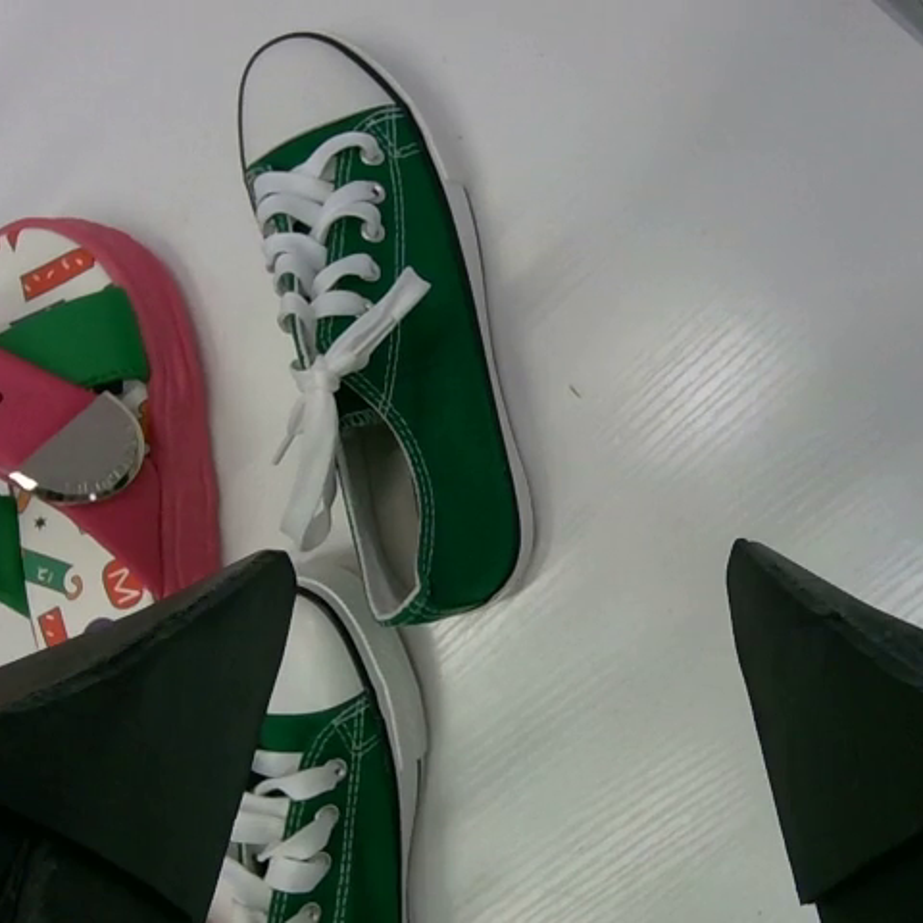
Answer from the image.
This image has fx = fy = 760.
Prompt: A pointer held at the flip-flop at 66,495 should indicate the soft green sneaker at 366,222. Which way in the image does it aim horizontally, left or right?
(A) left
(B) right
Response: B

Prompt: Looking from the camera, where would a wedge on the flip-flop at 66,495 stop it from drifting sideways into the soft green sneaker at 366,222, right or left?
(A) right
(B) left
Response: A

